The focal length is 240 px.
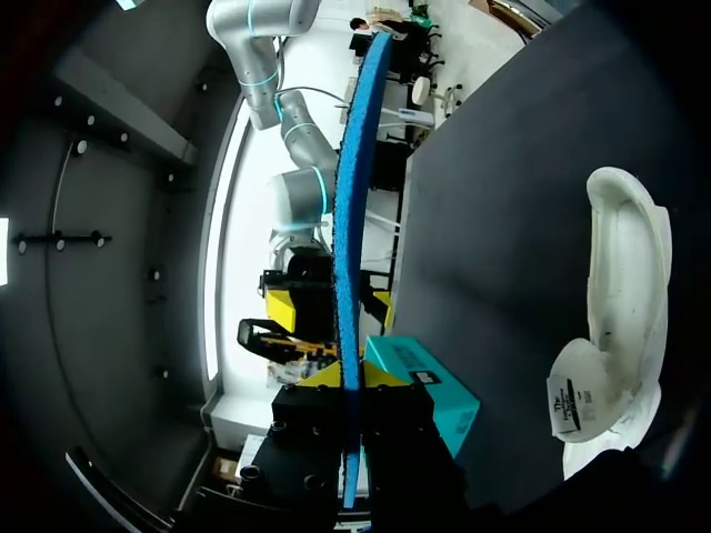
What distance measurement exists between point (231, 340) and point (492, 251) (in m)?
3.508

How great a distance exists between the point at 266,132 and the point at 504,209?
3.542 metres

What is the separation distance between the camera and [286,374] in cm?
311.1

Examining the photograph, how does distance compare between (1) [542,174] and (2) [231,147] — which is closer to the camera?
(1) [542,174]

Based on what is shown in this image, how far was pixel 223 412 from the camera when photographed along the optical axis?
2595mm

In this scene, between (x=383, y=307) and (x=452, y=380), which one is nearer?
(x=383, y=307)

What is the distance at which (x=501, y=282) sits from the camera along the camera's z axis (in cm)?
33.4

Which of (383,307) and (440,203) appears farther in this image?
(440,203)

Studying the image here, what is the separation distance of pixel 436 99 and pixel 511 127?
9.477 feet

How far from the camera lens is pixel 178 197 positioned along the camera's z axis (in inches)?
95.90

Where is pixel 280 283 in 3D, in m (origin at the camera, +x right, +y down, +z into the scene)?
(-0.081, 0.013, 0.252)

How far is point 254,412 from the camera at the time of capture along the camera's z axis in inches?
110.86

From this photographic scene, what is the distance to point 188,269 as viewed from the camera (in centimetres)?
254.9

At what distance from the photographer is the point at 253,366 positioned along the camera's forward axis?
307.0 centimetres

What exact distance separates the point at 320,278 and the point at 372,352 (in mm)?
386

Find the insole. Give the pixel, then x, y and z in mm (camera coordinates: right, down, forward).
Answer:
(353, 222), at (0, -15, 68)

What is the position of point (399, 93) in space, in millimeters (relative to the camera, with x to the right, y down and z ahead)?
(711, -2797, 2852)

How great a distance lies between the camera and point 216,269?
2767 mm
